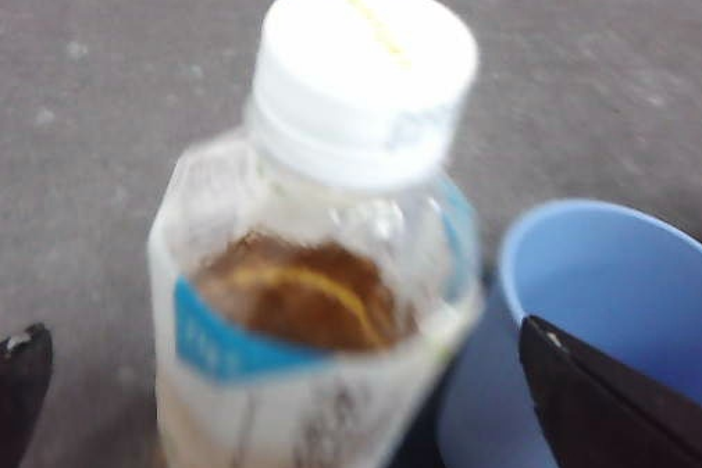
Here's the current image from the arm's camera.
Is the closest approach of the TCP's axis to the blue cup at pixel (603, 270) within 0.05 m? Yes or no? No
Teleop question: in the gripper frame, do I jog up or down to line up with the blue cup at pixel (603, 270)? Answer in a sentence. For pointing at the blue cup at pixel (603, 270), the required vertical shift in the end effector's frame is down.
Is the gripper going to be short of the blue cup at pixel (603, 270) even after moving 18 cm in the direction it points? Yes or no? No
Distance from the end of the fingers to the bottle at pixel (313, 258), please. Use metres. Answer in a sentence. Right now, the bottle at pixel (313, 258) is 0.026 m from the gripper tips.
